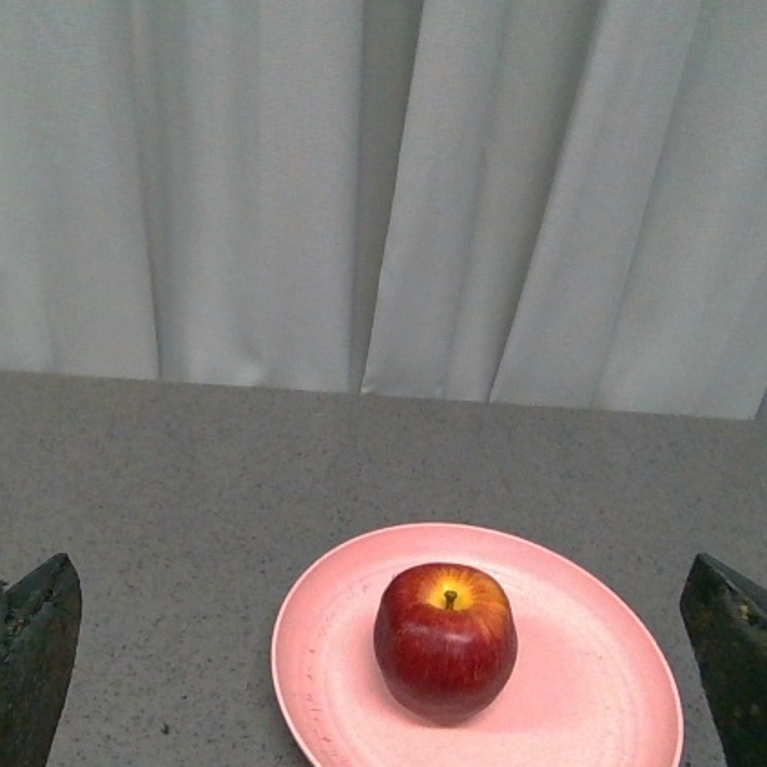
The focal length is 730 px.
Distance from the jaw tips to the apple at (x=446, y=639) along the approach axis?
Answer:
About 18.4 cm.
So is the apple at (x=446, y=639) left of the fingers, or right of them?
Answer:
Right.
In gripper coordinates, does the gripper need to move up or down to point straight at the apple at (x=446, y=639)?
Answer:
Down.
